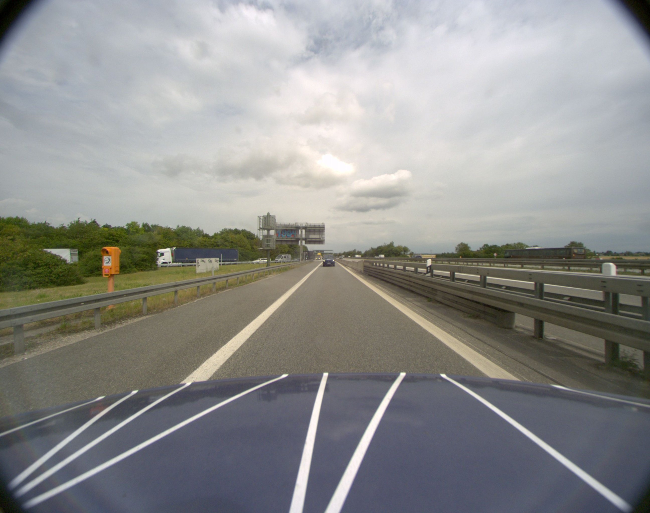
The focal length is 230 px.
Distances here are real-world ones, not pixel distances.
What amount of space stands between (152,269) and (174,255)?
1262 centimetres

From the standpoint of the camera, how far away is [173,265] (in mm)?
46260

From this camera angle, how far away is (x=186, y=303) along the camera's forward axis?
8.52 meters

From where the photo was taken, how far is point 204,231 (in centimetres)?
7884

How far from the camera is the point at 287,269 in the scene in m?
26.9

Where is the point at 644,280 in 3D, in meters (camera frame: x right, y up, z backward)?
(16.84, -1.12, -12.08)

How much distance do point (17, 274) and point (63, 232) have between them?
1734 inches

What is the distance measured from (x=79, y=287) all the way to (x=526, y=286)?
934 inches

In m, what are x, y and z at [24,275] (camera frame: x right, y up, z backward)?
(-19.40, -1.07, -14.69)

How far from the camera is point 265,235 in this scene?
26.5m

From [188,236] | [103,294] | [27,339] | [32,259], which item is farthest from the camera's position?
[188,236]

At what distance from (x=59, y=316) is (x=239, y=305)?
4041 millimetres

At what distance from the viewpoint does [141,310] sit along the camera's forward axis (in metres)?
6.45

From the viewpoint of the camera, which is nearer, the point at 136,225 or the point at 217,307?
the point at 217,307

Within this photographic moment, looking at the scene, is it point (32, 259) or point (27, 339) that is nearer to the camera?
point (27, 339)

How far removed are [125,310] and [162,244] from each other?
2195 inches

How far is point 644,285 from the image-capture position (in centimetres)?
1025

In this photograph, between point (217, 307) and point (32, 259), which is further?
point (32, 259)

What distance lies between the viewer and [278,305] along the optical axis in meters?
8.14

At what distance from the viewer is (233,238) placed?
2628 inches

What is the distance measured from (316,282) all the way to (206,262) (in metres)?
22.0

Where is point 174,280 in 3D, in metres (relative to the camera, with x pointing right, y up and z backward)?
(-12.37, -1.72, -18.65)

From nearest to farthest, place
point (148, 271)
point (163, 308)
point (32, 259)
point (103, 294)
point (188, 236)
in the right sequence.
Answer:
point (163, 308), point (103, 294), point (32, 259), point (148, 271), point (188, 236)
